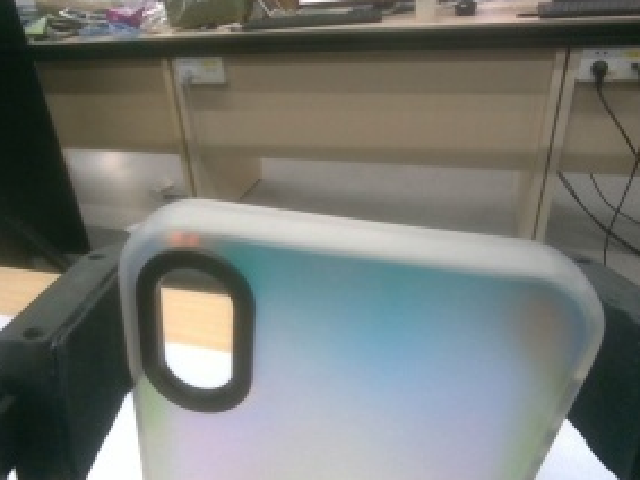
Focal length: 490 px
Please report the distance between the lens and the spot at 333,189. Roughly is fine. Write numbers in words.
two hundred twenty-seven centimetres

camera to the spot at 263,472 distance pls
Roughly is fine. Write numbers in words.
nine centimetres

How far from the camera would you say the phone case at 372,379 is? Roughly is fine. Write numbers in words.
eight centimetres

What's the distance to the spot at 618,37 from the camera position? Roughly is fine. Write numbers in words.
one hundred seven centimetres

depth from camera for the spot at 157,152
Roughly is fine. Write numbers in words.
one hundred eighty-two centimetres

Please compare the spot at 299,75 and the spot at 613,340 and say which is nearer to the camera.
the spot at 613,340

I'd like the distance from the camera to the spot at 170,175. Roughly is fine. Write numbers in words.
two hundred forty-eight centimetres

